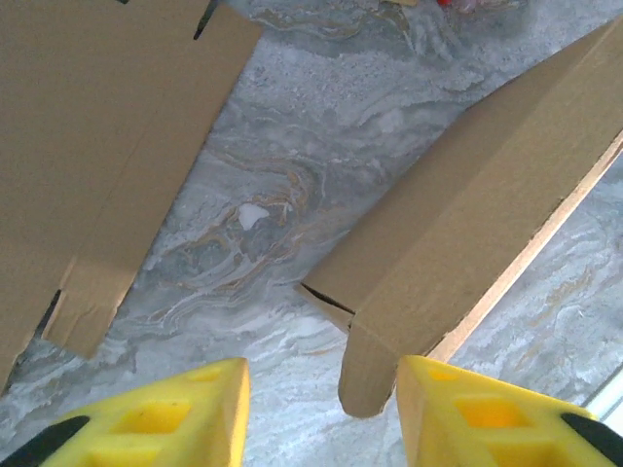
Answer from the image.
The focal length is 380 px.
Approach-axis distance from fingertips to the box at pixel [414, 277], please. Reply in plain English.
The along-axis distance from the fingertips to the box at pixel [414, 277] works out to 2.5 in.
How far should the hand move laterally to line up with the box at pixel [414, 277]? Reply in plain English.
The TCP must translate sideways to align with the box at pixel [414, 277], by 1.5 in right.
